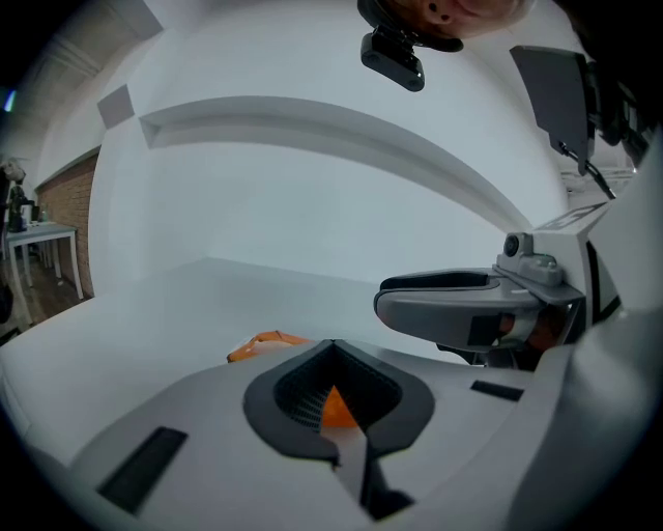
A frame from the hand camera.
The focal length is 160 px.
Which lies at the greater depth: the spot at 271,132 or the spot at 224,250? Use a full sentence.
Of the spot at 271,132 and the spot at 224,250, the one with the larger depth is the spot at 224,250.
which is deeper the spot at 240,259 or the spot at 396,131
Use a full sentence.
From the camera's viewpoint, the farther of the spot at 240,259 and the spot at 396,131 is the spot at 240,259.
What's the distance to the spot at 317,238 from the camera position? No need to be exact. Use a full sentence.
The spot at 317,238 lies at roughly 42 centimeters from the camera.
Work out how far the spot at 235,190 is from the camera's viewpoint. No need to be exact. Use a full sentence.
The distance from the camera to the spot at 235,190 is 37 centimeters.
